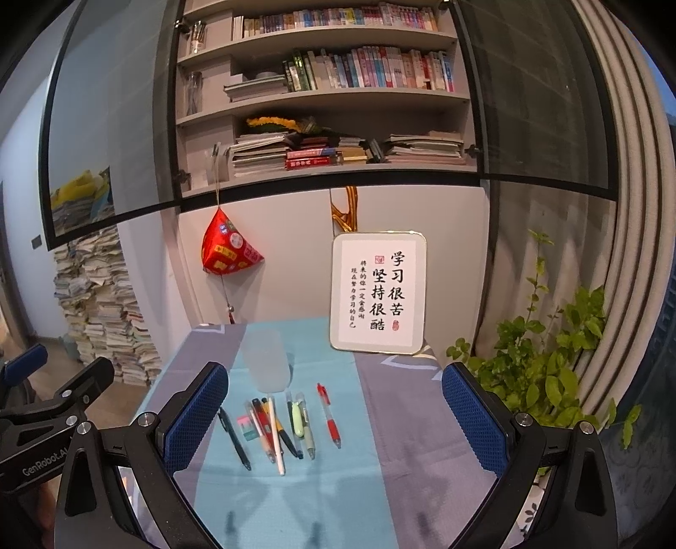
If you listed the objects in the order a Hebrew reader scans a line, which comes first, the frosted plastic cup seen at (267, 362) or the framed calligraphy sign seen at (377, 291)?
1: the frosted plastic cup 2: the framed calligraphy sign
2

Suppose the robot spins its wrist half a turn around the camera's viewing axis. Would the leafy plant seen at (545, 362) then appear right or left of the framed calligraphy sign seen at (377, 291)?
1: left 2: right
1

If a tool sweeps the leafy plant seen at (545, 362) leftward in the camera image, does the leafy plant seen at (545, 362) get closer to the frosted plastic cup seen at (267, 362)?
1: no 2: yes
2

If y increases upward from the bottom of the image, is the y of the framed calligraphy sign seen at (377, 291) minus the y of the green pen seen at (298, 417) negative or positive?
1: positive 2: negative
1

